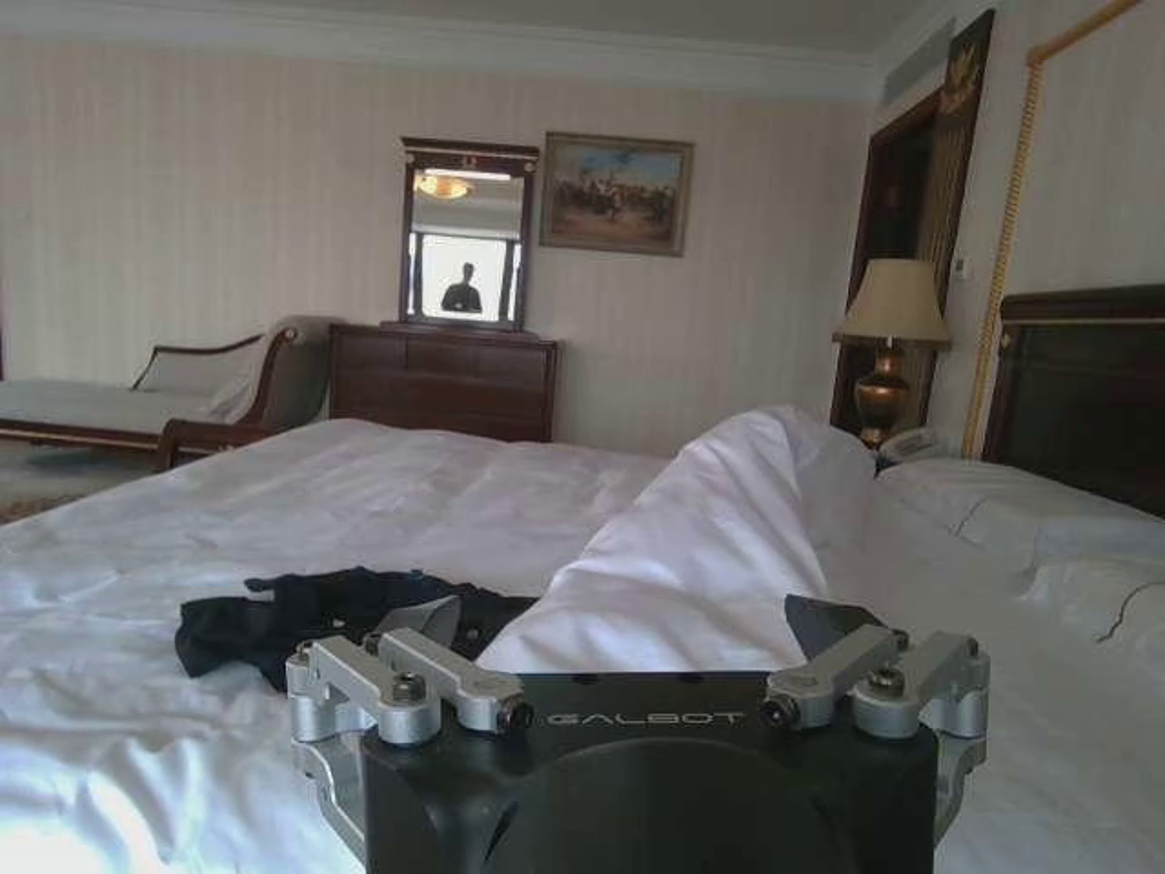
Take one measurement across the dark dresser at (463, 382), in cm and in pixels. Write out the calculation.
Real size: about 113.2 cm
Edge pixels: (332, 372), (553, 390)
Size in pixels = sqrt((553 - 332)^2 + (390 - 372)^2) = 222 px
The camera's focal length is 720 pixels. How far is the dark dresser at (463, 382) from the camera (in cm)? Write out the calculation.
Distance = focal length * real size / size in pixels = 720 * 113.2 / 222 = 367.1 cm
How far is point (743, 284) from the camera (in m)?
3.990
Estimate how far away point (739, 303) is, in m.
4.008
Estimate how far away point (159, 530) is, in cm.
107.3
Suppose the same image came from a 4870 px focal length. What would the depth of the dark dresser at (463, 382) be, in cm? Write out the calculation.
Distance = focal length * real size / size in pixels = 4870 * 113.2 / 222 = 2483.3 cm
